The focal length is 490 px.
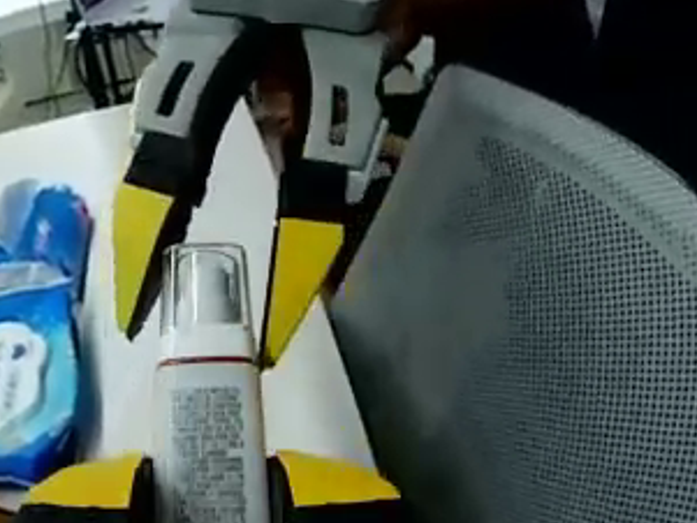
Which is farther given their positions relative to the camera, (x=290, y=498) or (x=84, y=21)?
(x=84, y=21)

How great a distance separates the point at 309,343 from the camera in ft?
1.250

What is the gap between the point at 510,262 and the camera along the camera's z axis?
0.266 meters

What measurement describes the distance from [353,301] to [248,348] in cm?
26.2

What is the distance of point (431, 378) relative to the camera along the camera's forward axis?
0.308m

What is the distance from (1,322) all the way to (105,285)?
0.350 feet

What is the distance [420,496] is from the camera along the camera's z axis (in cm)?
30.2

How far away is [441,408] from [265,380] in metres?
0.133

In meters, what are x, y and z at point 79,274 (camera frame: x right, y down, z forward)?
(-0.244, 0.013, 0.401)

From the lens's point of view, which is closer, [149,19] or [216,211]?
[216,211]

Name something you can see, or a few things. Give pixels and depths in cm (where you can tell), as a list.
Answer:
- grey mesh chair (617, 385)
- blue wipes pack (15, 350): 30.2 cm
- white pump bottle (211, 385): 11.3 cm

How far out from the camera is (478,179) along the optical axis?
285 mm

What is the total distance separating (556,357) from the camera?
9.37 inches

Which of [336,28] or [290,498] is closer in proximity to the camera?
[290,498]

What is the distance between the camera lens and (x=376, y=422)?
0.346 m

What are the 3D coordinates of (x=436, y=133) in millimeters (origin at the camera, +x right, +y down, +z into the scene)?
(60, -82, 312)

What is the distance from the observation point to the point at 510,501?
0.244 meters

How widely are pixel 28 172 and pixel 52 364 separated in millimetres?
376
